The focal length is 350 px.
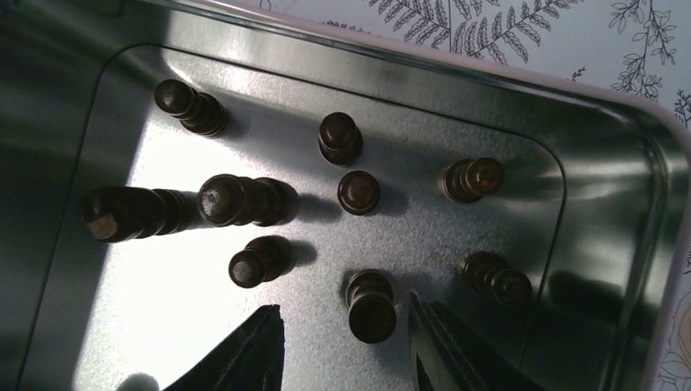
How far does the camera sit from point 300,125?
13.2cm

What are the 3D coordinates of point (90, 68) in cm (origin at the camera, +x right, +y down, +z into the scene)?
(-9.5, -4.7, 13.0)

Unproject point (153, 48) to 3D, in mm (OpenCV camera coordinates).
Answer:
(-74, -56, 134)

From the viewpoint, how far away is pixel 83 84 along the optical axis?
0.425 ft

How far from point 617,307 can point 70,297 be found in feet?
0.60

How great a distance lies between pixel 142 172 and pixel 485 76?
124mm

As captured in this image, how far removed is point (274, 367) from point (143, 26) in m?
0.12

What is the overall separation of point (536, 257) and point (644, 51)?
88 millimetres

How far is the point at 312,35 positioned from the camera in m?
0.09

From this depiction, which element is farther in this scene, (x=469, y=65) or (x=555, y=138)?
(x=555, y=138)

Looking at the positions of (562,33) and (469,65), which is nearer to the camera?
(469,65)

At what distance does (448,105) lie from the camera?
0.13 m

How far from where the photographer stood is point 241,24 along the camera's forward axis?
3.76 inches

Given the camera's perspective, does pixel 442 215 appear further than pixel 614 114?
Yes

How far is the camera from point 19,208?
11.6 centimetres

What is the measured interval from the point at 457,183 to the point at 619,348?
6.0cm

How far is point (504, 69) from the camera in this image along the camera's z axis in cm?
8.2

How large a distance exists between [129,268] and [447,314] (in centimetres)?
11.9

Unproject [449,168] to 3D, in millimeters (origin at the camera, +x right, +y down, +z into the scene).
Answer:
(36, -9, 123)

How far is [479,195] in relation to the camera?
0.11 m

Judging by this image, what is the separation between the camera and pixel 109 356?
0.13m
